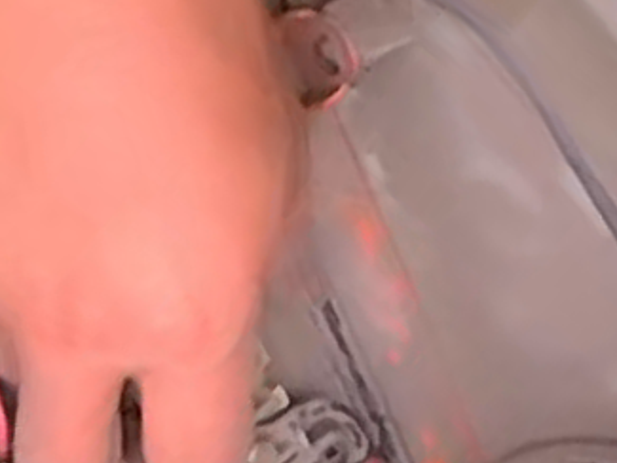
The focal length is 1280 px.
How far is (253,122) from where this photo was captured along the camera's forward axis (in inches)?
9.58

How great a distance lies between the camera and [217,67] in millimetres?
239

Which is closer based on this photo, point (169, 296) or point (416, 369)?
point (169, 296)

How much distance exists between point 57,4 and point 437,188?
0.15m

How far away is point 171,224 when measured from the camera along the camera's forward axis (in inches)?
9.43

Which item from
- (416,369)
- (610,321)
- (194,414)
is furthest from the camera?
(416,369)

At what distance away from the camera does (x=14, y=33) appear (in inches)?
8.91

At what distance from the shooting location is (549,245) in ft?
1.13

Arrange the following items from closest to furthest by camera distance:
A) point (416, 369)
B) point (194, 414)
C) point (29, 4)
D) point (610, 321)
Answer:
point (29, 4)
point (194, 414)
point (610, 321)
point (416, 369)

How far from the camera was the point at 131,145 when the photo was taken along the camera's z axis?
236 millimetres

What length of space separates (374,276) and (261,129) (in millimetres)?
135

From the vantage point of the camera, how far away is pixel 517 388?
0.37m

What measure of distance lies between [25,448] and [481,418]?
154 millimetres

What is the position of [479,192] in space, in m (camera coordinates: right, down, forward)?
(0.046, -0.010, 0.348)

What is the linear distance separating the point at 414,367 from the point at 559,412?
0.04 m

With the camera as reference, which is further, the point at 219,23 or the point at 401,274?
the point at 401,274

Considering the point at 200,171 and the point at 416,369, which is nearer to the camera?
the point at 200,171

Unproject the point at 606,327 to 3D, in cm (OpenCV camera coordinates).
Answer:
(8.0, 2.6, 34.3)

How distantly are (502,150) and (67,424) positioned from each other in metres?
0.14

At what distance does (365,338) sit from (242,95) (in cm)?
15.2

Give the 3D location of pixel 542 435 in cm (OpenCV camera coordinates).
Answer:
(6.7, 5.8, 36.4)

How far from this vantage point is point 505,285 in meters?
0.36

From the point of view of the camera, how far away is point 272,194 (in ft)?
0.81
